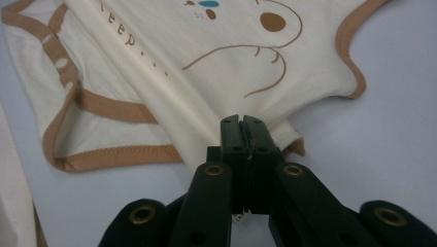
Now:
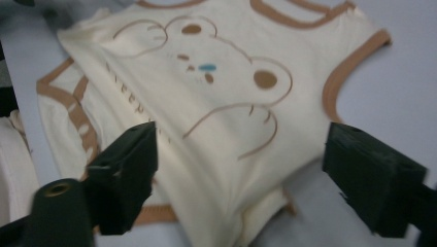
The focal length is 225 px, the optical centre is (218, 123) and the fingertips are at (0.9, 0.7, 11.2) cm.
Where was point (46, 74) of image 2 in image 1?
[15, 2]
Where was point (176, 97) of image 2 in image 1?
[174, 30]
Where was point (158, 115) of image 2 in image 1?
[152, 48]
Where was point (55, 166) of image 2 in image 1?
[27, 100]
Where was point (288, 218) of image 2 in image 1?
[294, 159]
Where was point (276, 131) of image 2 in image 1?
[285, 71]
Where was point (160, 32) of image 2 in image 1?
out of view
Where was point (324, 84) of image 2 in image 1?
[337, 29]
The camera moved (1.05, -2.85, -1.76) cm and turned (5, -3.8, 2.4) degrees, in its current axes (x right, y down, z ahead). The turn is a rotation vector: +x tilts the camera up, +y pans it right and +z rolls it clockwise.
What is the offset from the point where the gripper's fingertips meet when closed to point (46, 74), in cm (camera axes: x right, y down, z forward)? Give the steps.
Same point in image 1: (15, 2)
Lens distortion: small
Corrected for the turn = (15, 2) rotated by (-5, 3.8, -2.4) degrees = (44, 39)
Disparity in y = 39 − 74 = -35 px
Pixels from centre = 39 − 123 = -84 px
Depth = (focal length × move down − pixels from centre × move ahead) / disparity = (225 × (-2.85) − (-84) × (-1.76)) / (-35) = (-641.25 − 147.84) / (-35) = -789.09 / (-35) = 22.5 cm
Right of the camera = (x − centre x) × depth / focal length = (46 − 218) × 22.5 / 225 = -17.2 cm
Down from the camera = (y − centre y) × depth / focal length = (74 − 123) × 22.5 / 225 = -4.9 cm
Offset = (right, down, depth) − fingertips = (-17.2, -4.9, 22.5) − (0.9, 0.7, 11.2) = (-18.1, -5.6, 11.3) cm
Between the fingers? no
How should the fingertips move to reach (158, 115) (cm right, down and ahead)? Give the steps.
Same point in image 1: (152, 48)
Lens distortion: small
Corrected for the turn = (152, 48) rotated by (-5, 3.8, -2.4) degrees = (167, 73)
Disparity in y = 73 − 115 = -42 px
Pixels from centre = 73 − 123 = -50 px
Depth = (focal length × move down − pixels from centre × move ahead) / disparity = (225 × (-2.85) − (-50) × (-1.76)) / (-42) = (-641.25 − 88) / (-42) = -729.25 / (-42) = 17.4 cm
Right of the camera = (x − centre x) × depth / focal length = (158 − 218) × 17.4 / 225 = -4.6 cm
Down from the camera = (y − centre y) × depth / focal length = (115 − 123) × 17.4 / 225 = -0.6 cm
Offset = (right, down, depth) − fingertips = (-4.6, -0.6, 17.4) − (0.9, 0.7, 11.2) = (-5.5, -1.3, 6.2) cm
Between the fingers? no
